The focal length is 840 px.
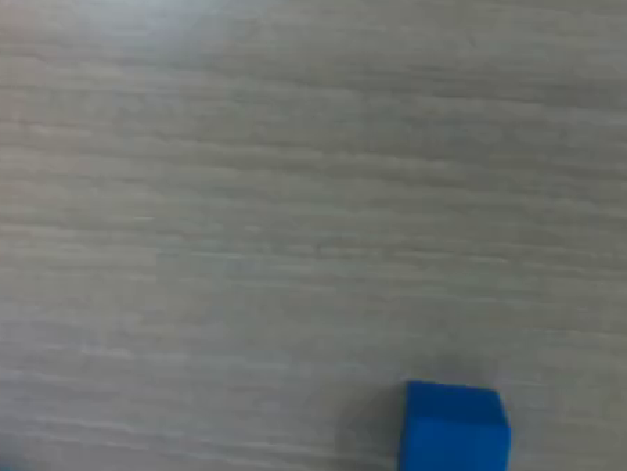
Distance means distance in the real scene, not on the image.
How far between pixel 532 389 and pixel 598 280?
0.035 m

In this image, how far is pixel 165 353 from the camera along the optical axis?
0.786ft

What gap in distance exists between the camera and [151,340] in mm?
239

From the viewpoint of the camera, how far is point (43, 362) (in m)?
0.242

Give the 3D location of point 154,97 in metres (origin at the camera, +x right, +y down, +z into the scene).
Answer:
(-0.042, -0.037, 0.226)

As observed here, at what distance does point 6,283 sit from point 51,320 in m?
0.016

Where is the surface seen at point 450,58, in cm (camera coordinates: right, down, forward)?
(3.6, -4.6, 21.9)

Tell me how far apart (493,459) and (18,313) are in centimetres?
13.4

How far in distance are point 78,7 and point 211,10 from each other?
0.114 ft

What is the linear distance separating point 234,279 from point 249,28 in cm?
6.8

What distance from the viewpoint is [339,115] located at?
224 millimetres

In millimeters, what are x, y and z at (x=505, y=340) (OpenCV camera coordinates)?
(53, 29, 233)

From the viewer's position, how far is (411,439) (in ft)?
0.696

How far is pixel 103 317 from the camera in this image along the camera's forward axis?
0.239 metres

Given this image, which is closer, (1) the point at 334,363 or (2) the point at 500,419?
(2) the point at 500,419

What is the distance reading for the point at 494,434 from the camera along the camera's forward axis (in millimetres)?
210

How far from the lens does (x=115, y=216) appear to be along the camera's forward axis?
9.16 inches

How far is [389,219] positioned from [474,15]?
0.188 ft

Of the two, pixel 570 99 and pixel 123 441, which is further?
pixel 123 441

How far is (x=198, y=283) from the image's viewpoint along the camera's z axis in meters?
0.235

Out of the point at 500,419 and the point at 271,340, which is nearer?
the point at 500,419
